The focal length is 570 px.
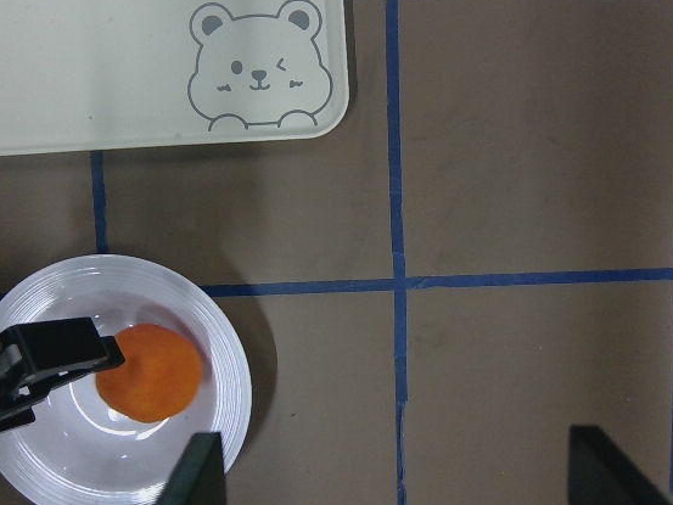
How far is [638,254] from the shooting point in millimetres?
469

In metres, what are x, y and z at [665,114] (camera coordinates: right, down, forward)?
(0.269, -0.113, 0.454)

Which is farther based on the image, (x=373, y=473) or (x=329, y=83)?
(x=373, y=473)

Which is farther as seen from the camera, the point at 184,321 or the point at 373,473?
the point at 373,473

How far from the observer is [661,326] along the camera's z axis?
477 millimetres

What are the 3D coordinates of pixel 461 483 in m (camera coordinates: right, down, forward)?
(0.110, 0.202, 0.498)

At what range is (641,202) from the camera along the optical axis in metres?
0.46

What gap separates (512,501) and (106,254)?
403 mm

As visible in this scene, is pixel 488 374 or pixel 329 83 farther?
pixel 488 374

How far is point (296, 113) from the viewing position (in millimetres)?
458

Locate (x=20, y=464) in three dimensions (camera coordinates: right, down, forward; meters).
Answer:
(-0.258, 0.173, 0.470)

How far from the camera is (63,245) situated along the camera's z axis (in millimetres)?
477

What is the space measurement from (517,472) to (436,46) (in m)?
0.37

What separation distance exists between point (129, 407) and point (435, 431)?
252mm

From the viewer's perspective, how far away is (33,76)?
0.46m

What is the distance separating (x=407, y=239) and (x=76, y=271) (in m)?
0.27

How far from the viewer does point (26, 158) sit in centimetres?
46.7

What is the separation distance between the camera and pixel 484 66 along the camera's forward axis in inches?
17.77

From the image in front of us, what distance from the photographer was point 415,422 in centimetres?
49.1

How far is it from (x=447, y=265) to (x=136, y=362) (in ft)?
0.85

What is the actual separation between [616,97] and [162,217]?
0.39 metres
